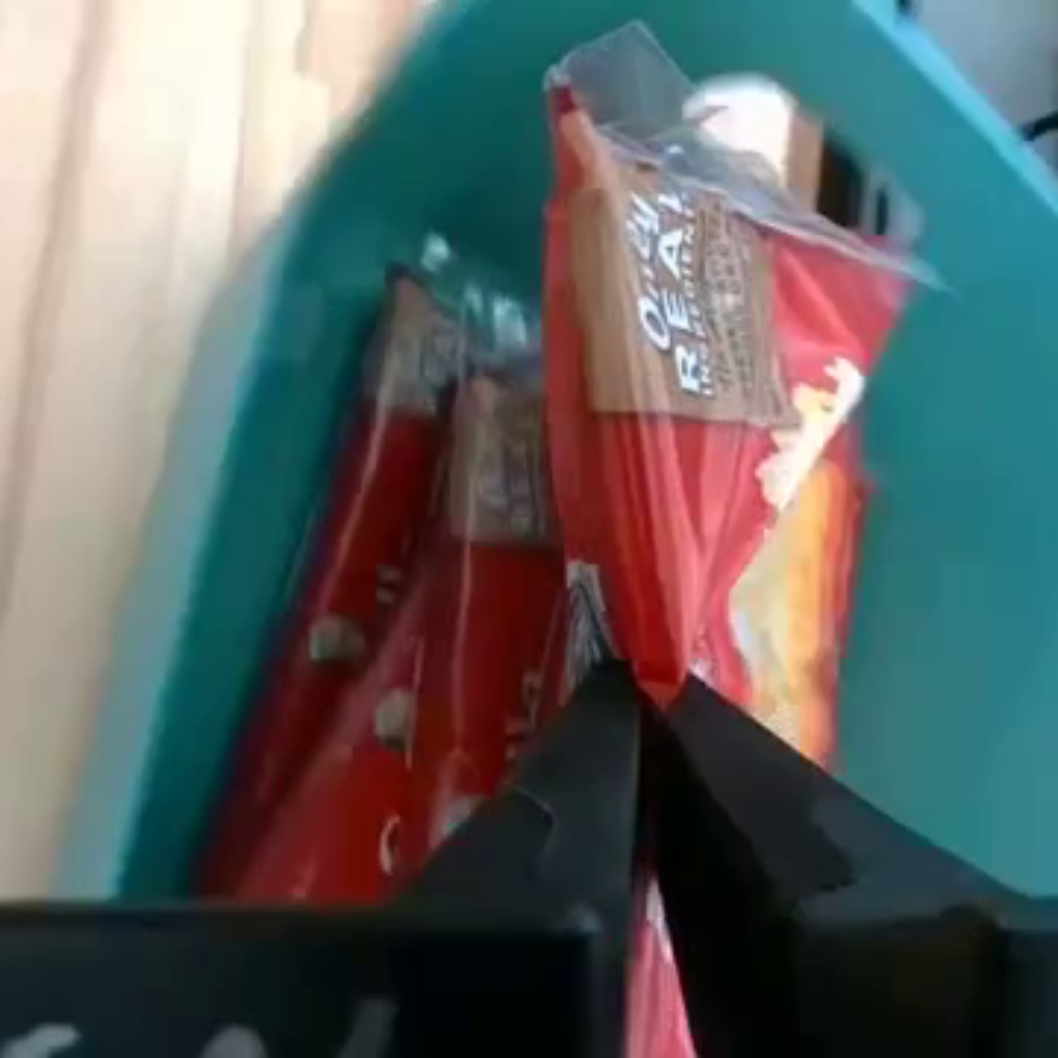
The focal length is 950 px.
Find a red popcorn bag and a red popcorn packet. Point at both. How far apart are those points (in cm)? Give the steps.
Red popcorn bag: pixel (371, 518), depth ≈ 18.3 cm
Red popcorn packet: pixel (324, 862), depth ≈ 16.6 cm
Difference in the image plane ≈ 6.1 cm
Depth difference = 18.3 - 16.6 = 1.7 cm
Distance = √(difference in the image plane² + depth difference²) = √(6.1² + 1.7²) = 6.3 cm
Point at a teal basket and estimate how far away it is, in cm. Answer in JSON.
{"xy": [1012, 386], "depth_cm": 21.0}
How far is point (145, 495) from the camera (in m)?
0.200
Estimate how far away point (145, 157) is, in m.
0.198
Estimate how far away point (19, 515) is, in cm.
18.5
